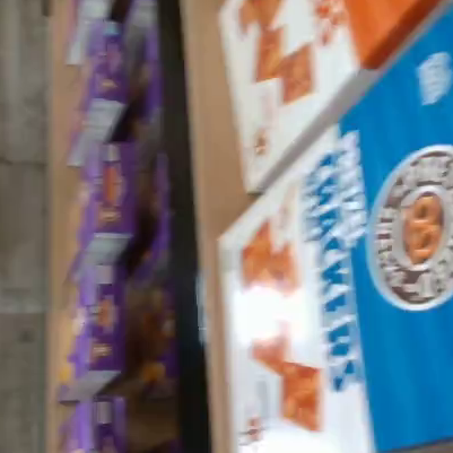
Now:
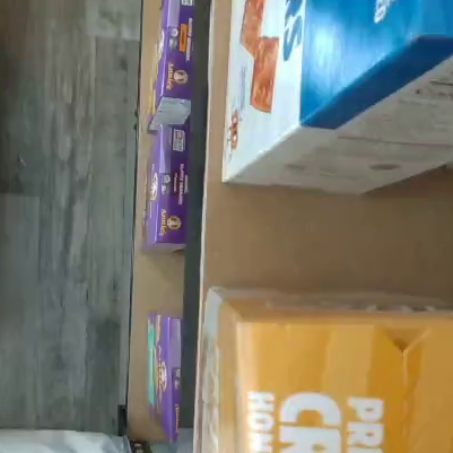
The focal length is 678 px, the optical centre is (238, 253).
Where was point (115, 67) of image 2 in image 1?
[19, 340]
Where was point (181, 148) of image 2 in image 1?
[107, 420]
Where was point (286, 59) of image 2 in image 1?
[338, 391]
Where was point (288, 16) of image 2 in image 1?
[333, 355]
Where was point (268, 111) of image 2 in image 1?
[316, 429]
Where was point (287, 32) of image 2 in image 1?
[334, 368]
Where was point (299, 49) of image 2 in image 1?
[361, 388]
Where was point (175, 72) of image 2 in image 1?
[97, 347]
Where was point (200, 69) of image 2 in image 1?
[189, 372]
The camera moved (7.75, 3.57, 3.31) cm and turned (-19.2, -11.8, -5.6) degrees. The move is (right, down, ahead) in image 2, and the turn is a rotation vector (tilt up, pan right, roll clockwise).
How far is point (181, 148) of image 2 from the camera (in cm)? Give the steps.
In image 1: (107, 420)
Lens distortion: small
With the camera's turn undone = (107, 420) rotated by (19.2, 11.8, 5.6) degrees = (247, 182)
Disparity in x = 247 − 181 = 66 px
Pixels from centre = 247 − 238 = 9 px
Depth = (focal length × move right − pixels from centre × move ahead) / disparity = (678 × 7.75 − 9 × 3.31) / 66 = (5254.5 − 29.79) / 66 = 5224.71 / 66 = 79.2 cm
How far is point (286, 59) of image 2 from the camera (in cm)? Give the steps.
In image 1: (338, 391)
Lens distortion: small
With the camera's turn undone = (338, 391) rotated by (19.2, 11.8, 5.6) degrees = (482, 179)
Disparity in x = 482 − 286 = 196 px
Pixels from centre = 482 − 238 = 244 px
Depth = (focal length × move right − pixels from centre × move ahead) / disparity = (678 × 7.75 − 244 × 3.31) / 196 = (5254.5 − 807.64) / 196 = 4446.86 / 196 = 22.7 cm
